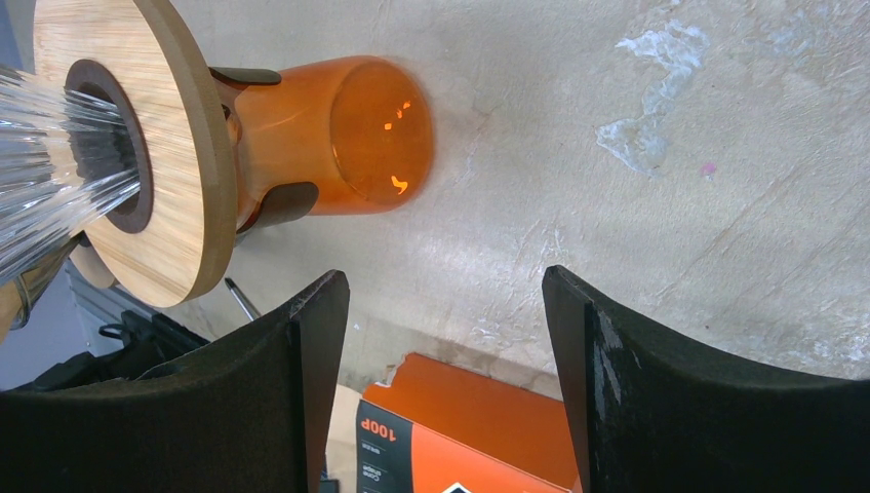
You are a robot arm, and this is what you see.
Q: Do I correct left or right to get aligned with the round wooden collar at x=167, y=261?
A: left
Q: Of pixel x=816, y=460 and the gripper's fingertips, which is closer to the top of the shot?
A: the gripper's fingertips
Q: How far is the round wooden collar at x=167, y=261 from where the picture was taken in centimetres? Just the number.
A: 15.5
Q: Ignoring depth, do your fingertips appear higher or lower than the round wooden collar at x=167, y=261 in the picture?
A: lower
